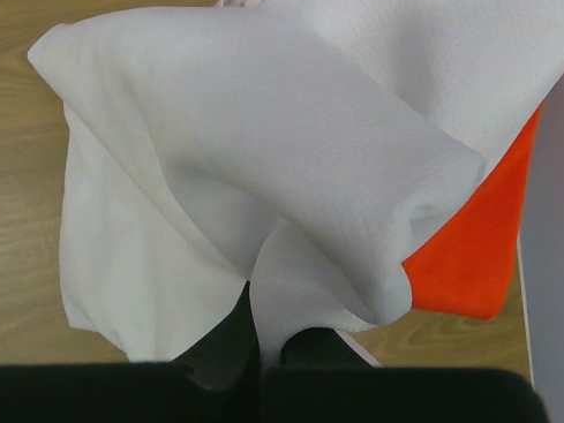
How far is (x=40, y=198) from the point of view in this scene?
0.897 ft

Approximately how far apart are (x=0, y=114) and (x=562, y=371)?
17.55 inches

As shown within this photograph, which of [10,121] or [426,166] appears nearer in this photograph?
[426,166]

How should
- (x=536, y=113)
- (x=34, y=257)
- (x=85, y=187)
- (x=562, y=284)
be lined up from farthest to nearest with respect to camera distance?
(x=562, y=284), (x=536, y=113), (x=34, y=257), (x=85, y=187)

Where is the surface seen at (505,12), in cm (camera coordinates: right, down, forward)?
(6.3, -5.6, 12.5)

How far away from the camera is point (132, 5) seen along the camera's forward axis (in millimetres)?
279

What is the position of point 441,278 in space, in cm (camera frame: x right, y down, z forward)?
(11.0, 4.6, 30.8)

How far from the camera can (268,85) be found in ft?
0.38

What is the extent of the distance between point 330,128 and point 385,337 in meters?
0.26

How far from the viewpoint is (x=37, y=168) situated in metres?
0.27

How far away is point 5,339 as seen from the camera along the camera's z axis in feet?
0.90

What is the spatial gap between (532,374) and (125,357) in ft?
1.11

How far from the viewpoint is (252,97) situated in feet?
0.38

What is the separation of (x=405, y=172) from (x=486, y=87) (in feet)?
0.16

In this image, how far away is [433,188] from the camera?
0.10 m

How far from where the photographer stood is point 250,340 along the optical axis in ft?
0.30

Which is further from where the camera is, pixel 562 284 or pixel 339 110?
pixel 562 284

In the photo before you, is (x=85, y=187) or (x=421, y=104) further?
(x=85, y=187)

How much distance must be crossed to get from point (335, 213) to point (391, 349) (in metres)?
0.27

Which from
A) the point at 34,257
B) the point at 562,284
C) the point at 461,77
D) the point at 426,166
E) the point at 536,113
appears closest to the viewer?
the point at 426,166

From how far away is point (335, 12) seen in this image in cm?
13.2

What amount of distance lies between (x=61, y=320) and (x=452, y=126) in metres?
0.26

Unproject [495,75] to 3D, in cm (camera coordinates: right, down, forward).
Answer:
(6.1, -3.9, 12.8)
